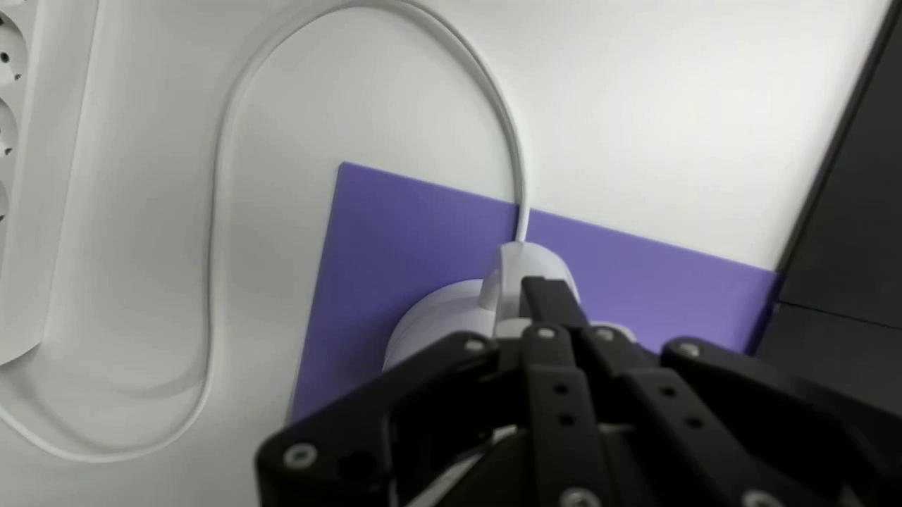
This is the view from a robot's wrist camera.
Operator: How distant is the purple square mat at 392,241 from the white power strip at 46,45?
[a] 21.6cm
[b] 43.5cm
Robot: [a] 21.6cm
